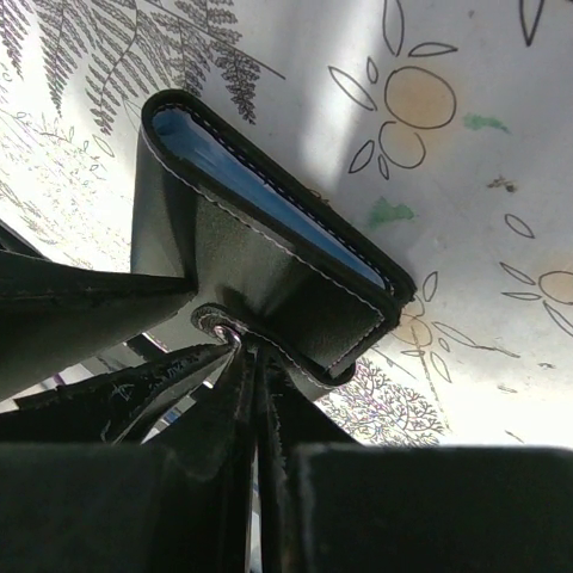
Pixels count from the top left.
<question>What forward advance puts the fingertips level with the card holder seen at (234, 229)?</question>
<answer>about 6mm</answer>
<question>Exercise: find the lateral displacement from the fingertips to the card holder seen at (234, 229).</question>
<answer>left by 5mm</answer>
